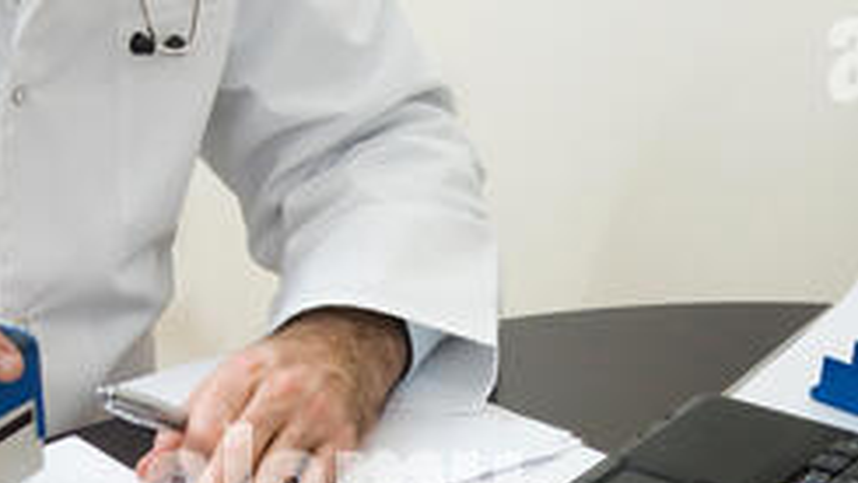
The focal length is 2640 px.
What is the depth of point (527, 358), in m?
1.405
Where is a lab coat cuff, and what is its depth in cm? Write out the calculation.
Location: (407, 292)
Edge pixels: (316, 225), (495, 362)
Apparent size = sqrt((495 - 316)**2 + (362 - 225)**2) = 225 px
Real size ~ 11.8 cm
Distance from the camera = focal length * real size / apparent size = 2640 * 11.8 / 225 = 138.5 cm
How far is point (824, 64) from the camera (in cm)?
184.8
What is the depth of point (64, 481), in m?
1.244
